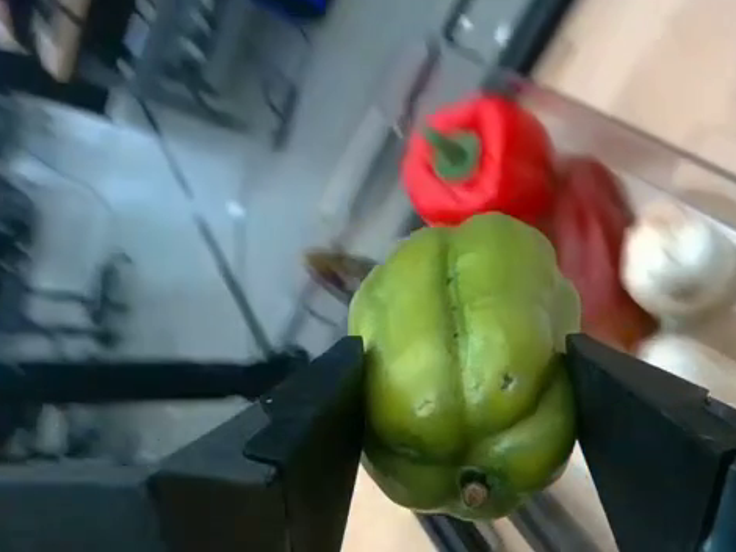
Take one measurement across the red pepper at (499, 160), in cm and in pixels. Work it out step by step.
Real span ≈ 8.2 cm
Edges: (403, 160), (552, 160)
Apparent span = 552 - 403 = 149 px
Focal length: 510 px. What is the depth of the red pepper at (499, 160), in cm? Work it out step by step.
Distance = focal length · real span / apparent span = 510 · 8.2 / 149 = 28.1 cm
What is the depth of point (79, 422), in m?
3.174
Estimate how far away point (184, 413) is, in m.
2.524
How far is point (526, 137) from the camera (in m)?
0.271
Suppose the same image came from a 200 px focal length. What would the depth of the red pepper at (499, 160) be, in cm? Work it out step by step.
Distance = focal length · real span / apparent span = 200 · 8.2 / 149 = 11.0 cm
